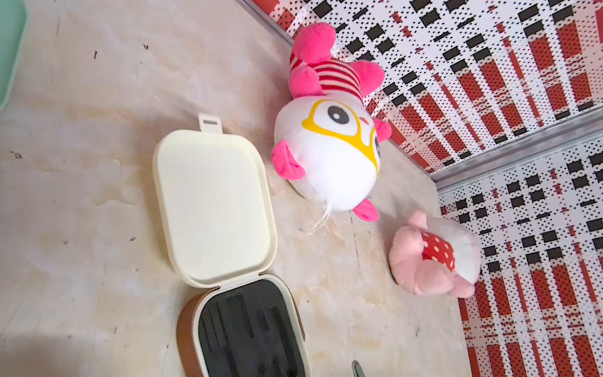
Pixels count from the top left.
Question: Which object, the spot at (564, 189) or the spot at (193, 375), has more distance to the camera? Reply in plain English.
Answer: It would be the spot at (564, 189).

Question: Measure the straight-line distance from the spot at (564, 189) to the spot at (586, 141). Reply in plain English.
Answer: Somewhere around 8.7 cm.

Question: Give me the range from the camera to the spot at (135, 214). Reply in plain English.
Answer: It's about 24.3 cm away.

